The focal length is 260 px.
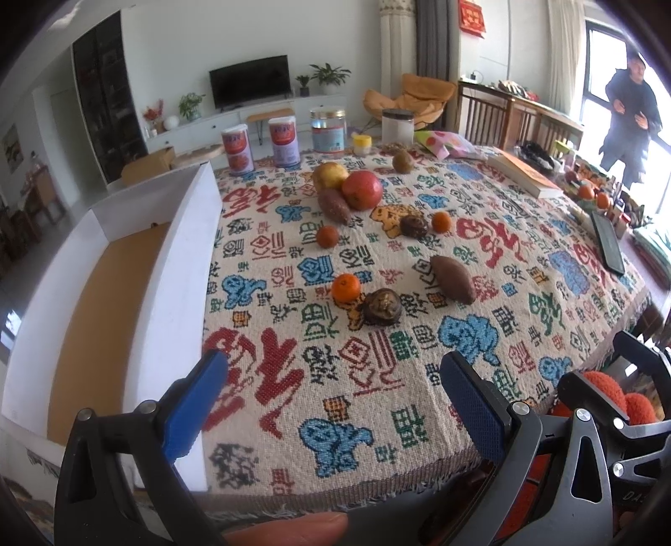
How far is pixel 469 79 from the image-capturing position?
1.652 metres

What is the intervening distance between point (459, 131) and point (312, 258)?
2561 mm

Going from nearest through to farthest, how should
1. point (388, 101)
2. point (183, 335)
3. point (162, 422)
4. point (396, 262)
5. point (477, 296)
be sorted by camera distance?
point (162, 422) → point (183, 335) → point (477, 296) → point (396, 262) → point (388, 101)

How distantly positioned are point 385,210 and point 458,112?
2393mm

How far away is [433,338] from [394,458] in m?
0.129

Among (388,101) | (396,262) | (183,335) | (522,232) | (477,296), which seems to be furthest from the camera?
(388,101)

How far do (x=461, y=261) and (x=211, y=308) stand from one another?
33.7 centimetres

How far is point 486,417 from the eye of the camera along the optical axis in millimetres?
67

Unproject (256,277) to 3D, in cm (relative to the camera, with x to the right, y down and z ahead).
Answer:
(-9.9, -0.1, 32.8)

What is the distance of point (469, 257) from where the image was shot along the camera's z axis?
0.335m

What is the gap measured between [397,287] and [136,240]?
0.493 meters

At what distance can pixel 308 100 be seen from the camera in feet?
7.558

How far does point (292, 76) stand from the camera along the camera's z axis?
2.164 metres

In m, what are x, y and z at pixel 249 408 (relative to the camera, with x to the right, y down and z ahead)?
(-0.077, 0.121, 0.213)

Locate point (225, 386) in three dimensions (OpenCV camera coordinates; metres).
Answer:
(-0.107, 0.108, 0.228)

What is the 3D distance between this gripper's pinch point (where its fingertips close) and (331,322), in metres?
0.147

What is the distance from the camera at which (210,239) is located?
1.202ft

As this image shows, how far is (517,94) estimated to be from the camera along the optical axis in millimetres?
1443

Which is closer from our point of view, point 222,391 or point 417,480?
point 417,480

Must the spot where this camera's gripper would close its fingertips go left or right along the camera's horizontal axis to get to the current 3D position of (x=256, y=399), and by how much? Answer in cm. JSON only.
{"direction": "left", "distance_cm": 7.2}

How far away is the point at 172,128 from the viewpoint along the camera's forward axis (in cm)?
213.4

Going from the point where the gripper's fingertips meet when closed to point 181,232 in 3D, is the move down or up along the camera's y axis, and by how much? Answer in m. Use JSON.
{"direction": "up", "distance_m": 0.087}

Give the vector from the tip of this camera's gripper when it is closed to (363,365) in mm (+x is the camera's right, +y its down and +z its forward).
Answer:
(31, 49, 109)

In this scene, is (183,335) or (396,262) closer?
(183,335)

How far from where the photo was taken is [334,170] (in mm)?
415

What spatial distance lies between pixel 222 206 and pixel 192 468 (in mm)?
449

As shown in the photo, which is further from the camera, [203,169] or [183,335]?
[203,169]
